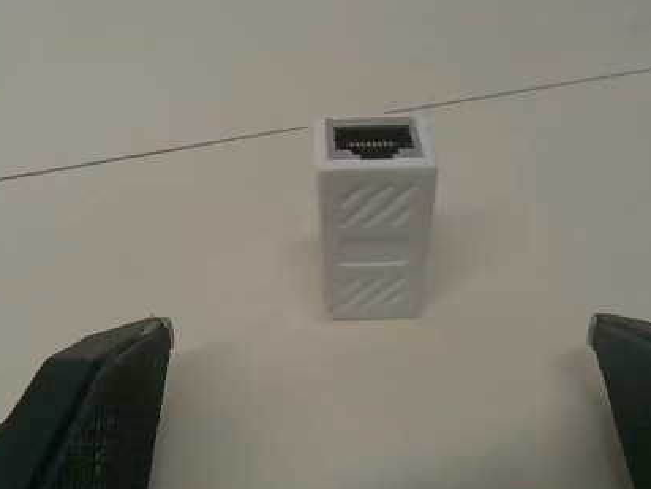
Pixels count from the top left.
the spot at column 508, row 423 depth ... 4.0 inches
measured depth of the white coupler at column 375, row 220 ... 4.1 inches
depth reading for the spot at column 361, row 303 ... 4.6 inches
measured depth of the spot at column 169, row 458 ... 3.8 inches
